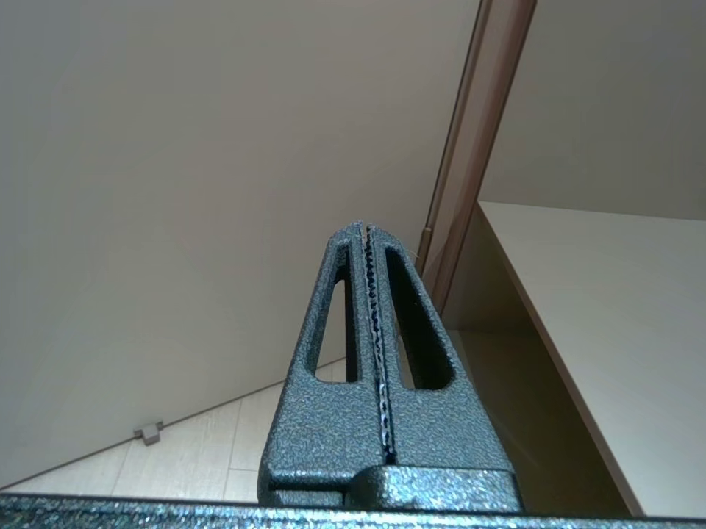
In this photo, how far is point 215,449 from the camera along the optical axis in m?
0.864

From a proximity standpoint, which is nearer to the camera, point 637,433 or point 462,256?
point 637,433

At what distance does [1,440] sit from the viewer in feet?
2.311

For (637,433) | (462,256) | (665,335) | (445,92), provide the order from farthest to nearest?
(462,256) > (445,92) > (665,335) > (637,433)

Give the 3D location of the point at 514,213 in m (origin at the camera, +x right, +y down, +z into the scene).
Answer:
(0.285, -0.091, 0.866)

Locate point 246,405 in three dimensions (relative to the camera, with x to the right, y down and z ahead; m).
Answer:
(-0.216, 0.285, 0.944)

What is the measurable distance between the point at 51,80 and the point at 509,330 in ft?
3.146

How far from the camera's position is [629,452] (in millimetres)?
493

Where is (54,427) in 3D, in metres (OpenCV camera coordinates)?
(-0.494, 0.271, 0.744)

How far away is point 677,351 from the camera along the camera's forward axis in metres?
0.616

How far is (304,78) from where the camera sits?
2.153 feet

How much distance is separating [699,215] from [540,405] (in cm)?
44.9

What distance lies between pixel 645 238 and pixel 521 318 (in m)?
0.303

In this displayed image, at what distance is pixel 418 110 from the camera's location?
2.603ft

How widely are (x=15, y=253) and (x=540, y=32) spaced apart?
31.34 inches

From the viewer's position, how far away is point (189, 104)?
23.23 inches

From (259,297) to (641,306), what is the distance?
1.912ft

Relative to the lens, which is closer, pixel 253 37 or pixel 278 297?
pixel 253 37

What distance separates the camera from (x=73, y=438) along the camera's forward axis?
0.781 meters

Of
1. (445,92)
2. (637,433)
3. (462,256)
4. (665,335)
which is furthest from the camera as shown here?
(462,256)

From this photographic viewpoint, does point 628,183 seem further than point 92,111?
Yes

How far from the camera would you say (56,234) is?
585 mm

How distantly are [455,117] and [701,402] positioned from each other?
541 millimetres
